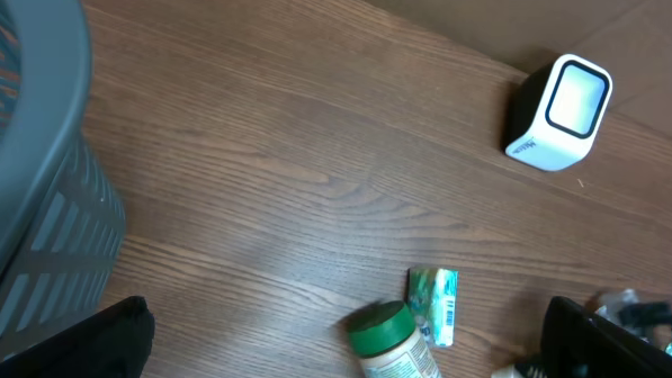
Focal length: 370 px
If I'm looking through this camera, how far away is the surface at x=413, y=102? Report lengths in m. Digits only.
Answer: 0.479
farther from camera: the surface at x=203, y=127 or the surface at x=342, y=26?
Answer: surface at x=342, y=26
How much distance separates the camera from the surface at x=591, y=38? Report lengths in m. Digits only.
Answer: 0.468
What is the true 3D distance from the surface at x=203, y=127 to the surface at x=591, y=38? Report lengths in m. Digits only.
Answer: 0.494
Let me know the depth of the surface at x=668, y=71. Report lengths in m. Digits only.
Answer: 0.484
